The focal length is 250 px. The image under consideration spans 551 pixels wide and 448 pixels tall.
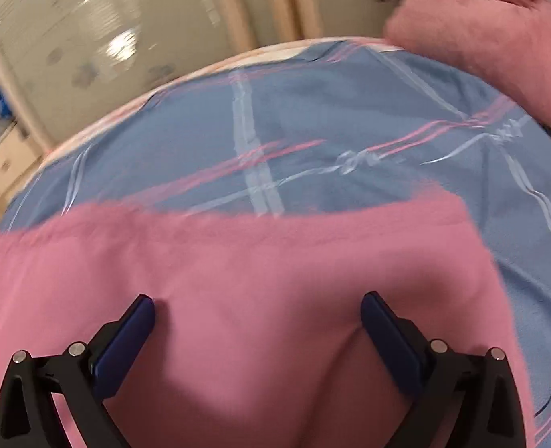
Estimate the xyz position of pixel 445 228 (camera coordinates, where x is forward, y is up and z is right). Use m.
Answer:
(0.149, -0.003, 0.124)

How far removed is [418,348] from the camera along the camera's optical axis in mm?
68

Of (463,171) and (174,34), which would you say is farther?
(174,34)

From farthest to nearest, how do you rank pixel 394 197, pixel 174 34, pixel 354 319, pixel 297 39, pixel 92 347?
pixel 297 39
pixel 174 34
pixel 394 197
pixel 354 319
pixel 92 347

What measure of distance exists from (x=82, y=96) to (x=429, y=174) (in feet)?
2.863

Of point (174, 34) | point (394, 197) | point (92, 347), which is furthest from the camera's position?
point (174, 34)

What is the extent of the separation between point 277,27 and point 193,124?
52.7cm

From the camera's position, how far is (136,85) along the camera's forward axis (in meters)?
0.565

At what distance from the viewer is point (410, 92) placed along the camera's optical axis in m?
0.300

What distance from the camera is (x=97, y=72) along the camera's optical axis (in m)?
0.481

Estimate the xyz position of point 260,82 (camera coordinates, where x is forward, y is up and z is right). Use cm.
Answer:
(38.6, 25.0, -2.3)

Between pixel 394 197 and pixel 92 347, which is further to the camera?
pixel 394 197

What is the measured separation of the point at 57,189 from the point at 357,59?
0.603m

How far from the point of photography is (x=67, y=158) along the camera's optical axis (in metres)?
0.420

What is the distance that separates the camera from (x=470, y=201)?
0.530ft

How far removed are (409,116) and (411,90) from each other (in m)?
0.097

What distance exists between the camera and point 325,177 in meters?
0.211

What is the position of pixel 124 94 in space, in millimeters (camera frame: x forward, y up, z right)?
(571, 397, -450)

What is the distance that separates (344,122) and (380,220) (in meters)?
0.157

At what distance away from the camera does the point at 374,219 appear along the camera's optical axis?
164mm

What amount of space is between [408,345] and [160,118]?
17.87 inches

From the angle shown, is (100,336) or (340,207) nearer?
(100,336)

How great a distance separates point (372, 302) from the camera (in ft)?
0.346
